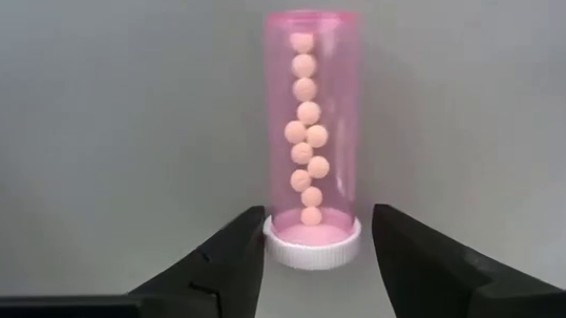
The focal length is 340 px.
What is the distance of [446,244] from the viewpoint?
7.6 cm

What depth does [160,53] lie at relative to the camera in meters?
0.094

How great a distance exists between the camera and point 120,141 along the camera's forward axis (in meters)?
0.099

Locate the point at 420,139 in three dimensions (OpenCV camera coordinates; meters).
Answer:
(0.044, -0.006, 0.107)

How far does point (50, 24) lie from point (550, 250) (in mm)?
180

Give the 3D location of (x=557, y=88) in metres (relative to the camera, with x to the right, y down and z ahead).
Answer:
(0.089, -0.023, 0.107)

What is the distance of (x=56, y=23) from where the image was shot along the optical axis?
90 millimetres

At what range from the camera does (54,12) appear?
0.089 meters

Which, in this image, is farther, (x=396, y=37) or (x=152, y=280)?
(x=396, y=37)

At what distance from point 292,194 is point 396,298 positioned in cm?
4.1

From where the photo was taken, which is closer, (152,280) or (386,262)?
(152,280)

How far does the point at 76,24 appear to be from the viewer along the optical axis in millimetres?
90

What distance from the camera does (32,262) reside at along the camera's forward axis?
10.7 cm

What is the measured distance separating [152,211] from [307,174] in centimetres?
4.9

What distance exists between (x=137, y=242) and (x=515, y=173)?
5.05 inches

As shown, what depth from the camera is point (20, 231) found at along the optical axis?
0.342ft

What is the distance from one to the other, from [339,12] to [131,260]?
0.099m

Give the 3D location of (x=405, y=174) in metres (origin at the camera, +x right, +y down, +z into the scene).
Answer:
(0.040, 0.005, 0.110)

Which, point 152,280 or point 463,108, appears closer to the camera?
point 152,280

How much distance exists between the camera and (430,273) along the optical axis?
0.241ft

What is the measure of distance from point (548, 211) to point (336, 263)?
8.7 cm
